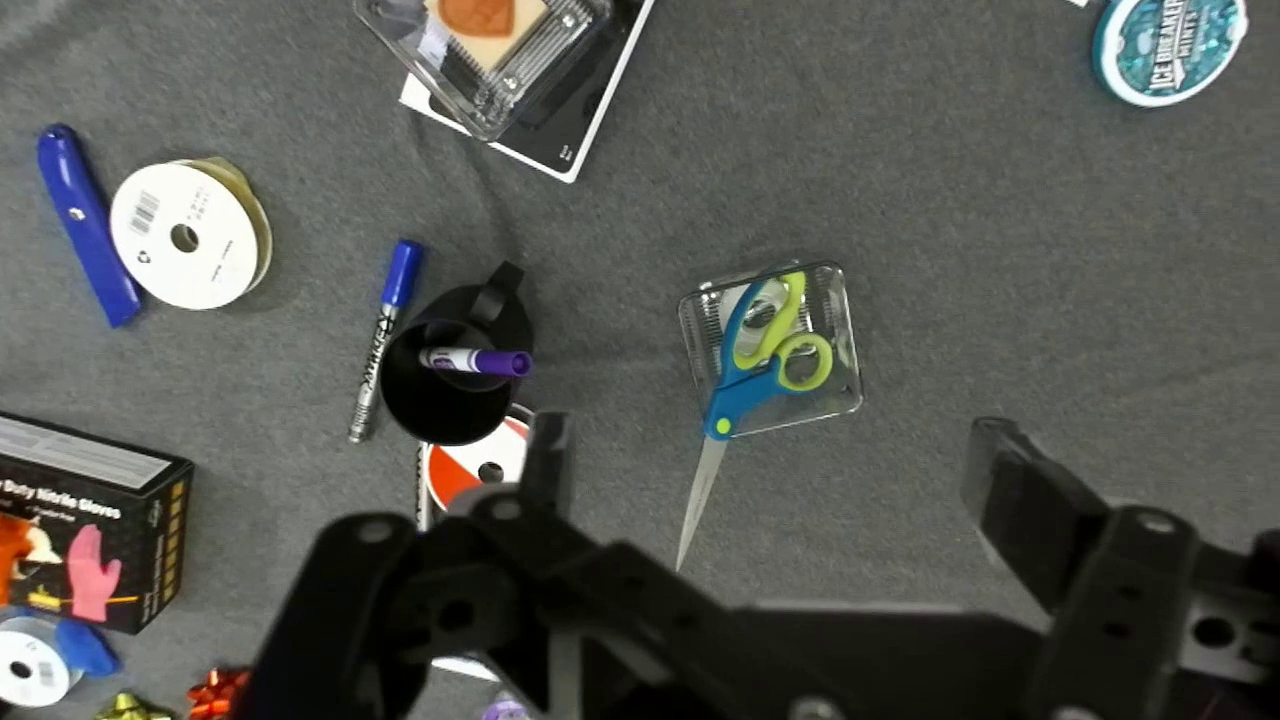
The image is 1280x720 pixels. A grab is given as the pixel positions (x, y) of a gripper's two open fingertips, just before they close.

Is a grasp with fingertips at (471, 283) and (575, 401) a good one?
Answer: No

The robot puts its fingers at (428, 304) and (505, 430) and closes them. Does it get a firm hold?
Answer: Yes

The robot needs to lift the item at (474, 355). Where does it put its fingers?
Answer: [[422, 306], [505, 429]]

